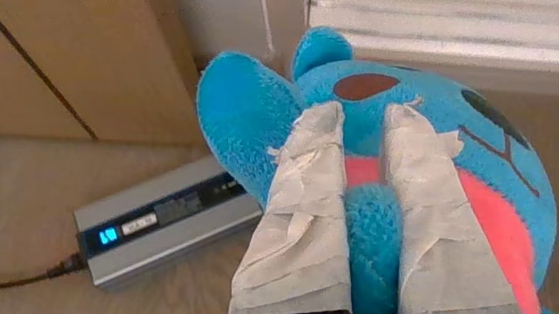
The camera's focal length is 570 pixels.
Q1. Find the distance between point [16, 256] and the camera. Report lengths in cm. A rough figure will do. Don't use digits.
A1. Seventy-four centimetres.

Q2. Kindly provide the distance between point [55, 213] and point [16, 256]. Report lengths in cm. A rough figure will do. Don't use digits.
A2. Seven centimetres.

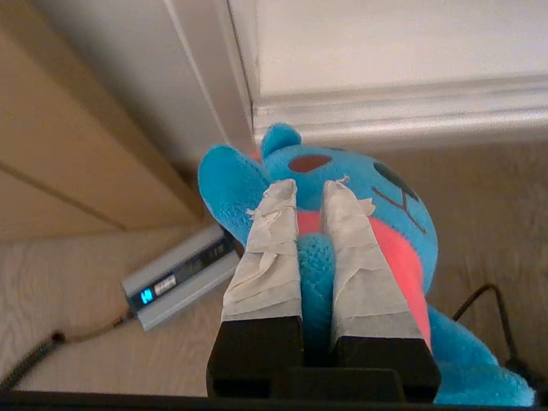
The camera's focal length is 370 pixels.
Q3. Find the distance between point [185, 225] and the camera. Report lengths in cm. A rough figure will do. Don't use digits.
A3. Seventy-six centimetres.

Q4. Kindly provide the distance between point [181, 373] and point [501, 221]. Report lengths in cm. A rough figure will do. Don't use digits.
A4. Sixty-eight centimetres.

